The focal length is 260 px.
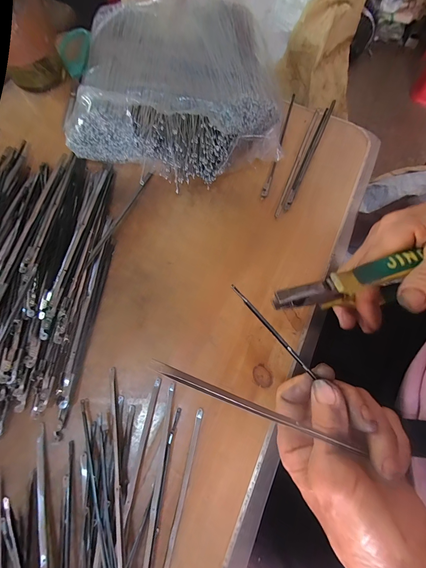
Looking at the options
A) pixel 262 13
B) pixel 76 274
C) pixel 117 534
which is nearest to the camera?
pixel 117 534

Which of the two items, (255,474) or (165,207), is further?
(165,207)

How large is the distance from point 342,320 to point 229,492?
0.574ft

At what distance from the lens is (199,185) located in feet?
1.01

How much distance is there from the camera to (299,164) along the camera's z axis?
1.031 feet

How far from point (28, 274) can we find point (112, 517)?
209 mm

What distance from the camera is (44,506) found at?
0.21 metres

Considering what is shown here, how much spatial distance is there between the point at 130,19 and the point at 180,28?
56 millimetres

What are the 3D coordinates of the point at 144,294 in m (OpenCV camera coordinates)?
(-0.068, 0.010, 0.265)

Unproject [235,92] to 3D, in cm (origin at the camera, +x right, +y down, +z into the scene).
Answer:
(2.3, -19.3, 26.7)

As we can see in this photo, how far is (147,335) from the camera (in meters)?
0.25

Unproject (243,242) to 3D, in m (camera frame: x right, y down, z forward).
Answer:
(0.033, -0.046, 0.288)

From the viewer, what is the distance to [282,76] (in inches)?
16.08

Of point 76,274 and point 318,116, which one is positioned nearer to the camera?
point 76,274

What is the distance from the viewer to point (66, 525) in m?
0.20

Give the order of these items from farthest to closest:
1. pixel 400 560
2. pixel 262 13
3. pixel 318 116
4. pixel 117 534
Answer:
pixel 262 13 > pixel 318 116 > pixel 117 534 > pixel 400 560

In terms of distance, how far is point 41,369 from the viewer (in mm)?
230

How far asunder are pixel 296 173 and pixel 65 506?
15.26 inches

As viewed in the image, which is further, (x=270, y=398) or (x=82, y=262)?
(x=82, y=262)

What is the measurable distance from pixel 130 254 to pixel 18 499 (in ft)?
0.74

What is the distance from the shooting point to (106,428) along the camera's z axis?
226mm

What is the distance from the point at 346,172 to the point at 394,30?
1.78 m

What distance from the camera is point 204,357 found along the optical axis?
0.809 feet
